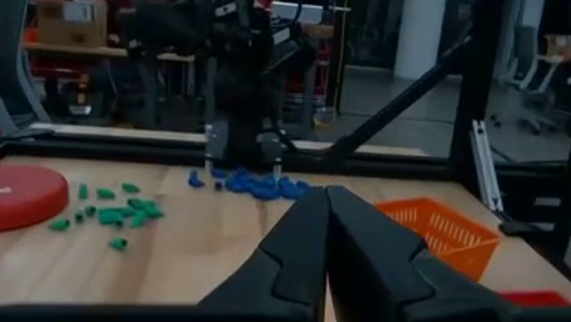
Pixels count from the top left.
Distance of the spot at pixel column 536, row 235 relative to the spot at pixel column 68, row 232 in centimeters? ~57.2 centimetres
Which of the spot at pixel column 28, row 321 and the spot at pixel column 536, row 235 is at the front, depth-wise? the spot at pixel column 28, row 321
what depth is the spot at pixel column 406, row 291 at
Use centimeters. ~6.3 centimetres
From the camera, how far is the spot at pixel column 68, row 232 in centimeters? ~53.0 centimetres
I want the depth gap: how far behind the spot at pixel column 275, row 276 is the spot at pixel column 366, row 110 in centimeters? ~405.3 centimetres
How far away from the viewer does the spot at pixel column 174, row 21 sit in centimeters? ~54.2 centimetres
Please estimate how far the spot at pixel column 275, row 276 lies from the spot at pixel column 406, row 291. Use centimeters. ~1.7 centimetres
